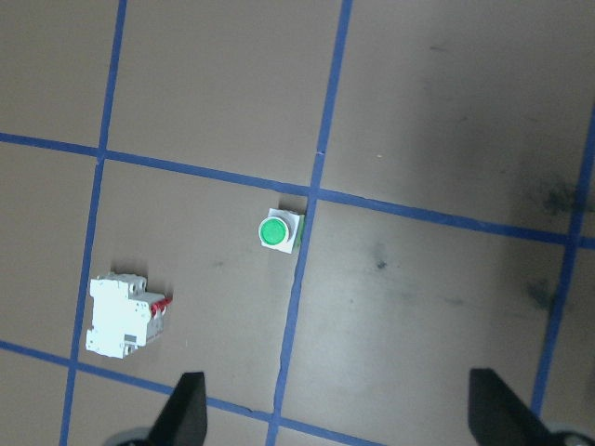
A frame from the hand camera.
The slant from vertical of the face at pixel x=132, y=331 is 84°.
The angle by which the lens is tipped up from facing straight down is 11°.
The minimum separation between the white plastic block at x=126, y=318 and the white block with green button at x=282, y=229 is 0.134 meters.
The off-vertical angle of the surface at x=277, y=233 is 84°.
